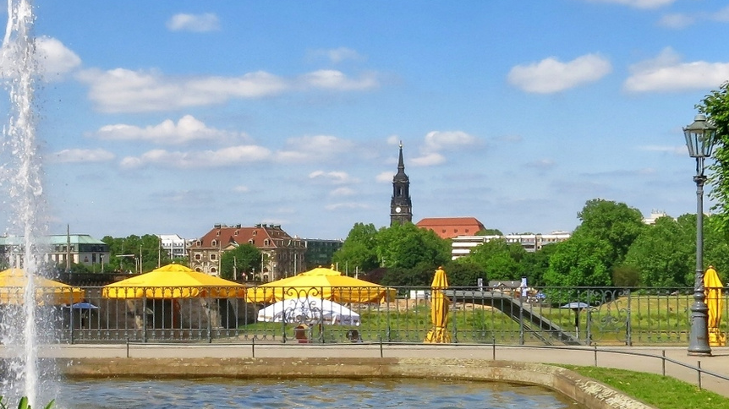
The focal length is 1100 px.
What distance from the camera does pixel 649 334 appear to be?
98.5ft

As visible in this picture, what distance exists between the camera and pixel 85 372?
20951mm

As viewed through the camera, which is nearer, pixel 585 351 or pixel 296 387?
pixel 296 387

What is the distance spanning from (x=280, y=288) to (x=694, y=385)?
57.7 ft

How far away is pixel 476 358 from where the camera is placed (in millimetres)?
21930

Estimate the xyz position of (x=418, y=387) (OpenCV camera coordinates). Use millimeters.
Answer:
(946, 3325, 20200)

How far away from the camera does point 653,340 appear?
29.2m

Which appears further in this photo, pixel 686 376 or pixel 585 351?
pixel 585 351

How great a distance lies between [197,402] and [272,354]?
6116 millimetres

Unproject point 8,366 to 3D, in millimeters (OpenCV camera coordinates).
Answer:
(-6900, 3150, 20713)

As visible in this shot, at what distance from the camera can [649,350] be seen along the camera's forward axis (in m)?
25.6

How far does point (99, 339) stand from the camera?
94.4 ft

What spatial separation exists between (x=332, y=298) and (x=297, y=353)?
9090 millimetres

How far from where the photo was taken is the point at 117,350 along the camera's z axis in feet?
78.0

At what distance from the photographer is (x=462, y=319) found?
37766 millimetres

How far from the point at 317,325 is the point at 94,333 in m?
6.67

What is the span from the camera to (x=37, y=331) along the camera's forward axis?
24644mm

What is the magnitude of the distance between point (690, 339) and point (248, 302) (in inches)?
613

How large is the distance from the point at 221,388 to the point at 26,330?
369cm

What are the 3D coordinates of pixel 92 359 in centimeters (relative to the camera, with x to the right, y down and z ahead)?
(-548, 313, 2171)
